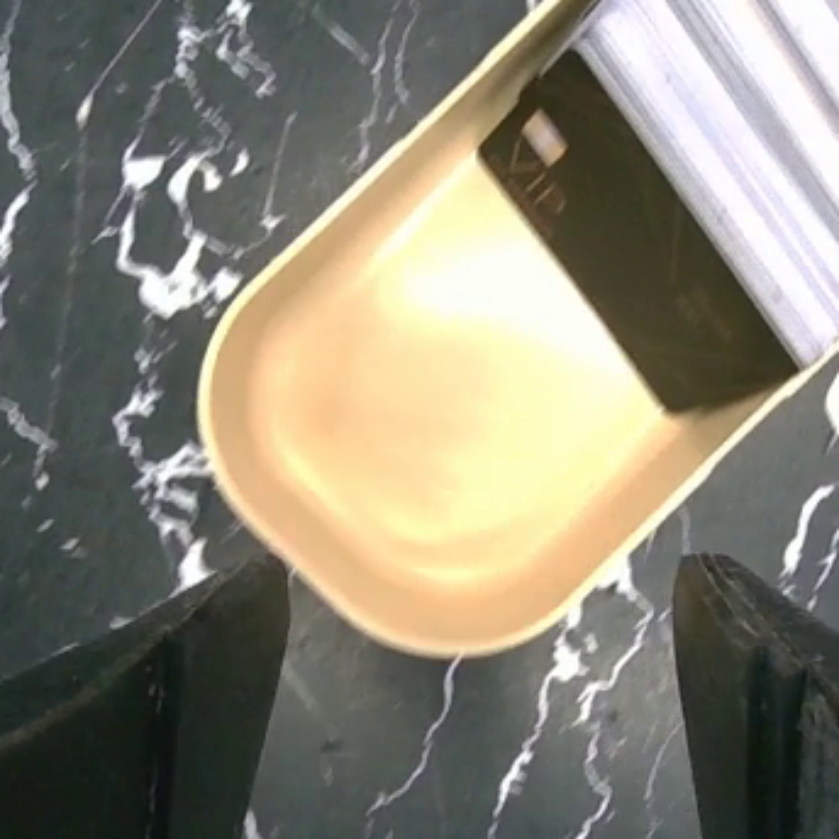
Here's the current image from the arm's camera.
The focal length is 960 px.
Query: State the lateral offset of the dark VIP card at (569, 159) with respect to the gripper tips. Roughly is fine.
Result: 2 centimetres right or so.
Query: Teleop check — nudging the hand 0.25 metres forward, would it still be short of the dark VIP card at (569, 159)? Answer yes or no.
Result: No.
